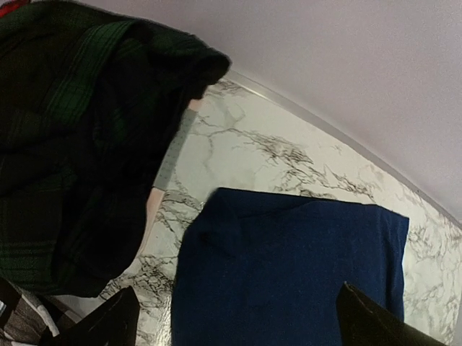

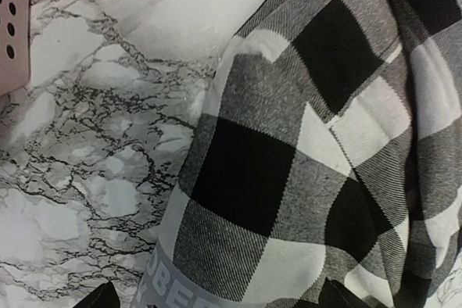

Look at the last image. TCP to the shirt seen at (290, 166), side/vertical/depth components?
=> right by 1.1 inches, up by 1.7 inches and forward by 1.1 inches
